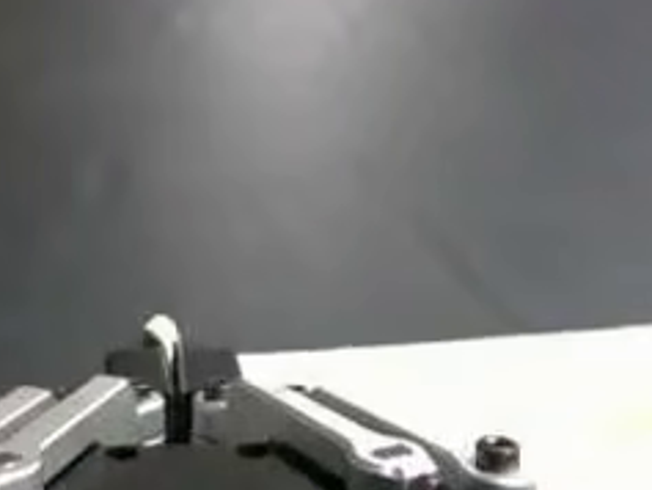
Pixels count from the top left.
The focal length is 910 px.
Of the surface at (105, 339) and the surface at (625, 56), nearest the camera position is the surface at (105, 339).
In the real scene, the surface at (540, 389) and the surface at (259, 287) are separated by 8.2 centimetres, point to point.
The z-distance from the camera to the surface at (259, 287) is 26.2 centimetres.
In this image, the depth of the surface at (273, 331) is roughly 24.8 centimetres.
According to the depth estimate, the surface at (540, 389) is 27.2 centimetres from the camera.
